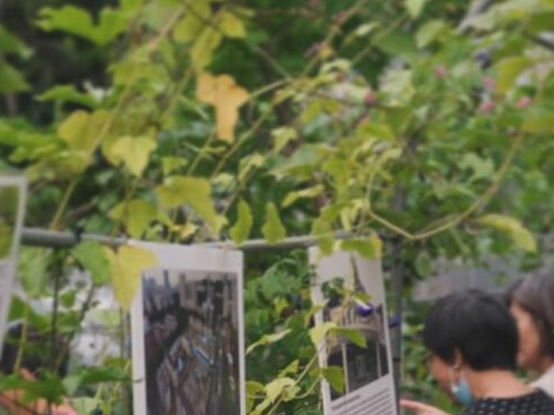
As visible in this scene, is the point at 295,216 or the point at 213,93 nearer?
the point at 213,93

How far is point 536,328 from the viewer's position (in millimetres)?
4152

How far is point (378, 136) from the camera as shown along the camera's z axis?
3.04 metres

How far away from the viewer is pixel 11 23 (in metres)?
11.2

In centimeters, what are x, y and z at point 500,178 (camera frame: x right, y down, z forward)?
(46, -6, 319)

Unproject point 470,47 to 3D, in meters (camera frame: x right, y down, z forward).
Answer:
(0.50, -0.42, 4.05)

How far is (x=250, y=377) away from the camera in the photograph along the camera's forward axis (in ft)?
11.6

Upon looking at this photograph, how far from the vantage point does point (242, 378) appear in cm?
232

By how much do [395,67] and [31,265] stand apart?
3159 millimetres

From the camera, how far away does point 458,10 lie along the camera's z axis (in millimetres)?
6194

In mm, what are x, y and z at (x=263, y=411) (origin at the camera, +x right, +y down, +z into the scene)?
(-23, 368, 2779)

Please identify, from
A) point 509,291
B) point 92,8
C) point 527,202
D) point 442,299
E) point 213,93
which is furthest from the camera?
point 92,8

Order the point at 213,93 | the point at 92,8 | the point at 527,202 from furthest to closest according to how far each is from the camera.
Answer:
1. the point at 92,8
2. the point at 527,202
3. the point at 213,93

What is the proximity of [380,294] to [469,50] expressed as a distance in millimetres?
1330

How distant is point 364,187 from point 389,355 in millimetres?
345

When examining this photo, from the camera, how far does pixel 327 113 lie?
3561 mm

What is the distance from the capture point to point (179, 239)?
2.83m

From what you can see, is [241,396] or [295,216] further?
[295,216]

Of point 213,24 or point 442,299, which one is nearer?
point 213,24

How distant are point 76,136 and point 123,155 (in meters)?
0.07

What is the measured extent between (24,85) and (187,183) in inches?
30.0

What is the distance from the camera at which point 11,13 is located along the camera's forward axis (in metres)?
11.2

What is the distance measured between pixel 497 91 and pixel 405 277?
21.0 inches
